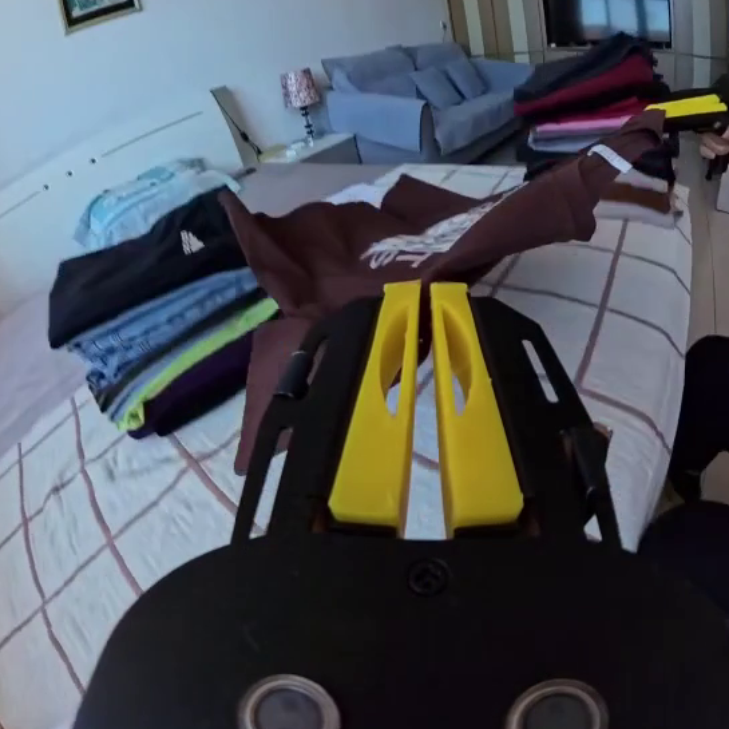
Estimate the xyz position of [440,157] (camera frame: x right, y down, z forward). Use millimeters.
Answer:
(530, -1474, 2368)

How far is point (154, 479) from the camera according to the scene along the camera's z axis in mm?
609

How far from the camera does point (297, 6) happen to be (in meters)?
2.04

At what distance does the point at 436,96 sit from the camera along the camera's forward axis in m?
2.77

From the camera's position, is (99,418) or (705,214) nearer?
(99,418)

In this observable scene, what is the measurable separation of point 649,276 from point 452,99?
3.22 m

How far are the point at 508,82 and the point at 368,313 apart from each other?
4.46 meters

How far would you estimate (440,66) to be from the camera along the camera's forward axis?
2892mm

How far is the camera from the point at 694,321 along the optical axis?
4.095 ft

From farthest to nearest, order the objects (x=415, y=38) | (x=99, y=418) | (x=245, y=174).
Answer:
1. (x=415, y=38)
2. (x=245, y=174)
3. (x=99, y=418)

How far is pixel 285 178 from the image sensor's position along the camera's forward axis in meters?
1.81

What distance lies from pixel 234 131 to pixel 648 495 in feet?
9.32

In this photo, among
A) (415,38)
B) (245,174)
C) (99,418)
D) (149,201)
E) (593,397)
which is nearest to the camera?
(593,397)

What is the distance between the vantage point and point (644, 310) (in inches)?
22.80

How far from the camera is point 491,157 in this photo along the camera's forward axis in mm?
2790

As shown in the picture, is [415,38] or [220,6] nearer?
[220,6]

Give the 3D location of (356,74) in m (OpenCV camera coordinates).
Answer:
(-0.127, -2.269, 2.390)

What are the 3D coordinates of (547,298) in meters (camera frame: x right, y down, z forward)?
(0.358, -0.119, 0.668)

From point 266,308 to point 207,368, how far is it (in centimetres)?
16.6

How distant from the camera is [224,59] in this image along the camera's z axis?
6.403 ft

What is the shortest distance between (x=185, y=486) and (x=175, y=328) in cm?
27.5

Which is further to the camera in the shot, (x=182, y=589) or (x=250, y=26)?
(x=250, y=26)

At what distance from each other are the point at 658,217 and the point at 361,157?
7.895 feet
